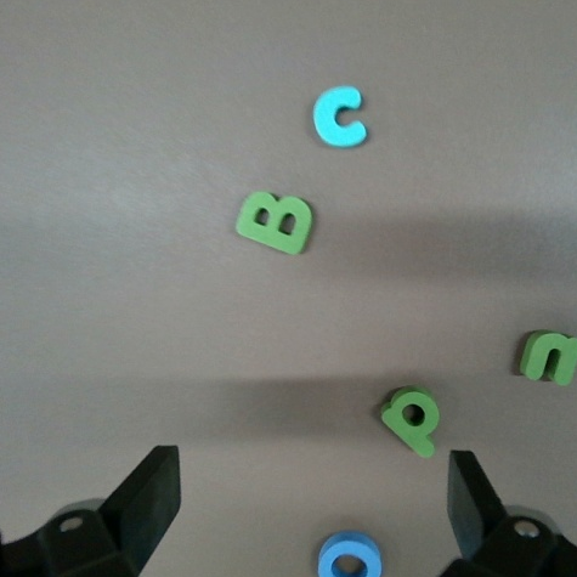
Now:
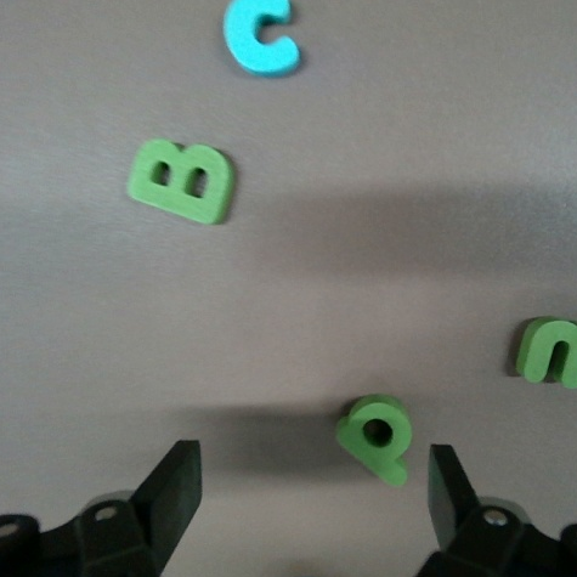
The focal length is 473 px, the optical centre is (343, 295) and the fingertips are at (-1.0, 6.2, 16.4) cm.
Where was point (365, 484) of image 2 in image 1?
[401, 455]
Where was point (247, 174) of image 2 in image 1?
[323, 218]
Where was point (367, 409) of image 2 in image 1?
[405, 397]
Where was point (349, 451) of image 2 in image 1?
[391, 428]
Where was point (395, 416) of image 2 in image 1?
[427, 402]
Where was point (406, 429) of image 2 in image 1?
[435, 412]
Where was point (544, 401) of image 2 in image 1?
[541, 395]
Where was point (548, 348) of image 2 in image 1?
[544, 353]
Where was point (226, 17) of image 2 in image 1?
[316, 107]
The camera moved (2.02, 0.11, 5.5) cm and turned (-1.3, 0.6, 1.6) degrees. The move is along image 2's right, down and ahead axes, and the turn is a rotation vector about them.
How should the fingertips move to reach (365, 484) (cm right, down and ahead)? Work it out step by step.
Same point in image 1: (401, 455)
Lens distortion: small
Corrected for the turn = (401, 455) rotated by (1.3, -0.6, -1.6) degrees = (400, 441)
Shift in y = 441 - 484 = -43 px
Pixels from centre = 441 - 295 = 146 px
Depth = (focal length × move down - pixels from centre × move ahead) / shift = (473 × 0.11 - 146 × 5.5) / (-43) = (52.03 - 803) / (-43) = -750.97 / (-43) = 17.5 cm
Right of the camera = (x - centre x) × depth / focal length = (365 - 343) × 17.5 / 473 = 0.8 cm
Down from the camera = (y - centre y) × depth / focal length = (484 - 295) × 17.5 / 473 = 7.0 cm
Offset = (right, down, depth) - fingertips = (0.8, 7.0, 17.5) - (-1.0, 6.2, 16.4) = (1.8, 0.8, 1.1) cm
Between the fingers? maybe
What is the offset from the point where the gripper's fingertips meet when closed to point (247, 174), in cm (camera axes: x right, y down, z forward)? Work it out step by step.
Same point in image 1: (323, 218)
Lens distortion: small
Corrected for the turn = (323, 218) rotated by (1.3, -0.6, -1.6) degrees = (316, 208)
Shift in x = 316 - 247 = 69 px
Pixels from centre = 316 - 343 = -27 px
Depth = (focal length × move right - pixels from centre × move ahead) / shift = (473 × 2.02 - (-27) × 5.5) / 69 = (955.46 - (-148.5)) / 69 = 1103.96 / 69 = 16.0 cm
Right of the camera = (x - centre x) × depth / focal length = (247 - 343) × 16.0 / 473 = -3.2 cm
Down from the camera = (y - centre y) × depth / focal length = (174 - 295) × 16.0 / 473 = -4.1 cm
Offset = (right, down, depth) - fingertips = (-3.2, -4.1, 16.0) - (-1.0, 6.2, 16.4) = (-2.2, -10.3, -0.4) cm
Between the fingers? no
